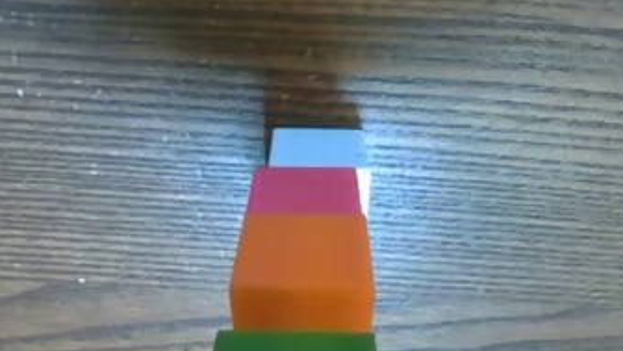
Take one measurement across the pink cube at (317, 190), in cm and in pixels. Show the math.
True span: about 2.4 cm
Edge pixels: (251, 190), (358, 190)
Span in pixels = 358 - 251 = 107 px
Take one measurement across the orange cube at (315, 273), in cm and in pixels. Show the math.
True span: about 2.5 cm
Edge pixels: (234, 273), (371, 273)
Span in pixels = 371 - 234 = 137 px
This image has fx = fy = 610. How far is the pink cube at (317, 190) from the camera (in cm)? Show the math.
Depth = focal length * true span / span in pixels = 610 * 2.4 / 107 = 13.7 cm
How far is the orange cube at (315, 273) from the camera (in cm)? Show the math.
Depth = focal length * true span / span in pixels = 610 * 2.5 / 137 = 11.1 cm
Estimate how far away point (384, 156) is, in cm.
17.8
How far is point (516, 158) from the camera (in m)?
0.177
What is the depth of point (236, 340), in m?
0.098
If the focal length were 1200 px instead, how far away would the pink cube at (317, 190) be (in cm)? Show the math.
Depth = focal length * true span / span in pixels = 1200 * 2.4 / 107 = 26.9 cm
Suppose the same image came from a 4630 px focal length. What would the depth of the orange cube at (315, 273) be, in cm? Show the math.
Depth = focal length * true span / span in pixels = 4630 * 2.5 / 137 = 84.5 cm
